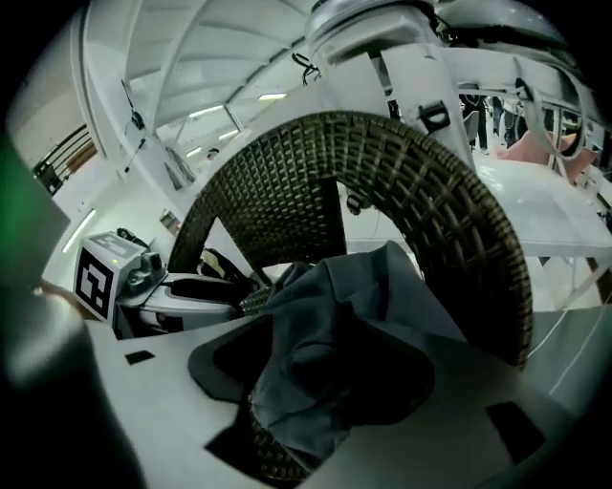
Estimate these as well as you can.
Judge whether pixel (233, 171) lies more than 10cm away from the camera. yes
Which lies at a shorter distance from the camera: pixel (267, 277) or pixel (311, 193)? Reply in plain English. Pixel (311, 193) is nearer.
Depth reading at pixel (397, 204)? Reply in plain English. Close to 10.2cm.
